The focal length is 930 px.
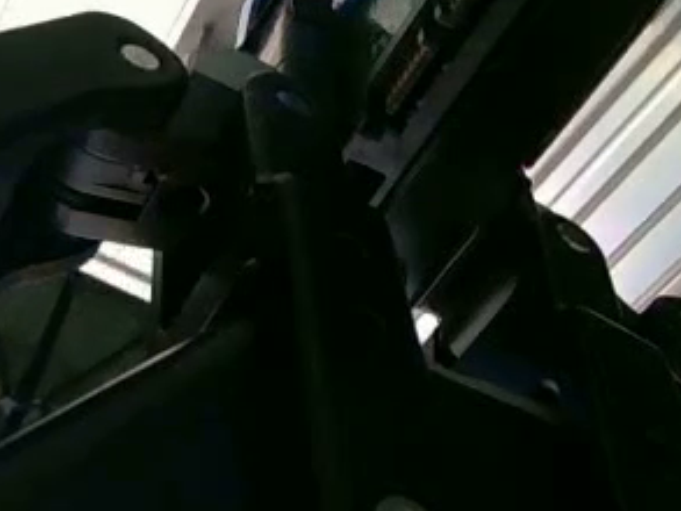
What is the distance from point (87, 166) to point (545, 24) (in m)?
0.059

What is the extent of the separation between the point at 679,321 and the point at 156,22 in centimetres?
43.6

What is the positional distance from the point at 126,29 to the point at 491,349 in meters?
0.062

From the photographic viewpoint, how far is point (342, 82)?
0.135 m

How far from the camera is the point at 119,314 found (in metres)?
1.667

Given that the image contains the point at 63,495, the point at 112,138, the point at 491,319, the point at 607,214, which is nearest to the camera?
the point at 63,495

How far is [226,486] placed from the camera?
7.3cm

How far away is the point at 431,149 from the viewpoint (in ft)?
0.412

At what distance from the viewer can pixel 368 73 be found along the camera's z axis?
13.3cm

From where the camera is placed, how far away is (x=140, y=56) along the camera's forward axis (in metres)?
0.108

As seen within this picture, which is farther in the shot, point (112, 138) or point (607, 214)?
point (607, 214)

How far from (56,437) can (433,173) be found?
71 mm

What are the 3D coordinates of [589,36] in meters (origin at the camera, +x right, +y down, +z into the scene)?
(0.032, -0.028, 0.116)

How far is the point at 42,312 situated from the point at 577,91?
5.369 ft

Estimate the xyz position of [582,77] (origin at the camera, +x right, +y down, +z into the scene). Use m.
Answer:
(0.032, -0.023, 0.119)

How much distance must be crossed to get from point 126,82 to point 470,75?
45 millimetres

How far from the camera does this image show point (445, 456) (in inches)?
2.98

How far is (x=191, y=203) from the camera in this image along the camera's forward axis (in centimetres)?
11.4

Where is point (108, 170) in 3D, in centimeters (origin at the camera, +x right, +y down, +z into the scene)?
(-2.7, -1.0, 10.7)

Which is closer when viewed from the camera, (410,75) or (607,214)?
(410,75)

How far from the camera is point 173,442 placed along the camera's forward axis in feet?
0.242

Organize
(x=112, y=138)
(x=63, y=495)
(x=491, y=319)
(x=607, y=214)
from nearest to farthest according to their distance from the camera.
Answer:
(x=63, y=495) < (x=112, y=138) < (x=491, y=319) < (x=607, y=214)

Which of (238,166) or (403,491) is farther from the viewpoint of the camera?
(238,166)
